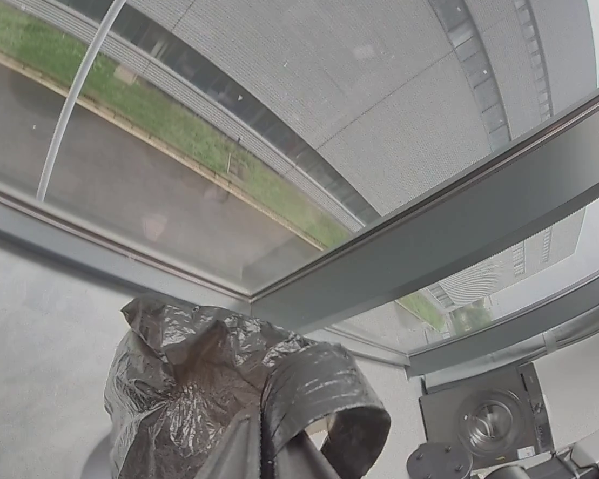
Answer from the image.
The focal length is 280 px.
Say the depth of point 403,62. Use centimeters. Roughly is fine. 40
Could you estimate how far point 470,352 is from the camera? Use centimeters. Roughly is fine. 164
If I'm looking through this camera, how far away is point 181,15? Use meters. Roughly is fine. 0.30
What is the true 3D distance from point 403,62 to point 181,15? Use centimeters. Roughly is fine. 33
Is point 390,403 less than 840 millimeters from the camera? Nope
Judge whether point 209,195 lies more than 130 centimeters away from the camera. Nope
